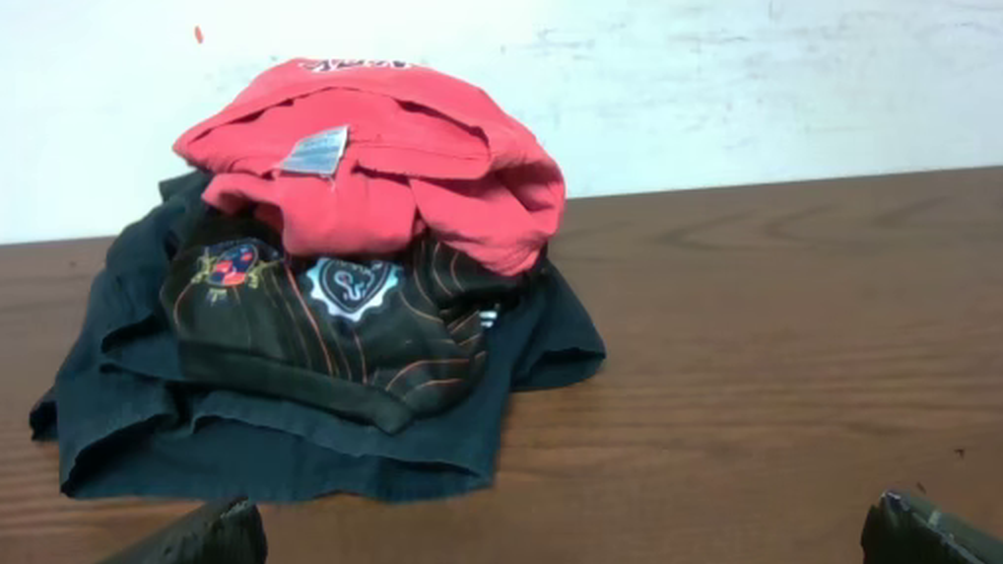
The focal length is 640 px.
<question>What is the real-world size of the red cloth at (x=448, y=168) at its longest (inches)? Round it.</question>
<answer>9 in.</answer>
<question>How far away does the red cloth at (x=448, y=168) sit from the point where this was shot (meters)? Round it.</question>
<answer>0.34 m.</answer>
